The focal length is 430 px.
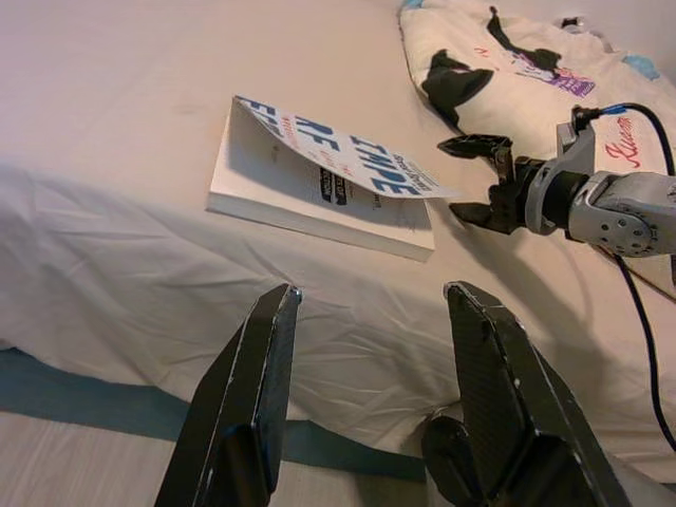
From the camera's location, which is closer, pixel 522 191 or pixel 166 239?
pixel 166 239

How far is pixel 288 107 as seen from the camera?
1.454ft

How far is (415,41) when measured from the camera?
74.4 cm

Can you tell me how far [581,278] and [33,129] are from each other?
48.6 cm

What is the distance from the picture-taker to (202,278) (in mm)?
319

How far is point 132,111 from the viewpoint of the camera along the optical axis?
0.362 m

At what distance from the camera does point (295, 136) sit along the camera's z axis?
0.347m

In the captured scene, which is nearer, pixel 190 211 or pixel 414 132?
pixel 190 211

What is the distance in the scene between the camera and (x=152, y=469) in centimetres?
58.0

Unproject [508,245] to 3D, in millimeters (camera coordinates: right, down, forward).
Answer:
(159, -6, 420)

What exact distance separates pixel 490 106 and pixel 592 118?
9.32 inches

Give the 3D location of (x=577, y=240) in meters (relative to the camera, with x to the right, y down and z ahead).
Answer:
(0.187, -0.009, 0.349)

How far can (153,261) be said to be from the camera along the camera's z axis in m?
0.310

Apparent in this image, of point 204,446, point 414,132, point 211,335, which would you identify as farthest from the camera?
point 414,132

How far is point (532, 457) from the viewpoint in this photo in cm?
6.9

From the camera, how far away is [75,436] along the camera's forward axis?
578 millimetres

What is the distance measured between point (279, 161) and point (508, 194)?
19.9 centimetres

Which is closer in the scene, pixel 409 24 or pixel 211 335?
pixel 211 335

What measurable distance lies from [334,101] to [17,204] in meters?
0.324

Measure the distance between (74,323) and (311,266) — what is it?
0.656ft

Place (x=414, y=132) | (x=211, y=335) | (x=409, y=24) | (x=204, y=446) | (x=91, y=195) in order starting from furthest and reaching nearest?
(x=409, y=24)
(x=414, y=132)
(x=211, y=335)
(x=91, y=195)
(x=204, y=446)

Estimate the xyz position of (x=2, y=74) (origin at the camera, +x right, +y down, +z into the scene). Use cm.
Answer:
(-28.3, -14.7, 35.6)

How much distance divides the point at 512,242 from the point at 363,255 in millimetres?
174
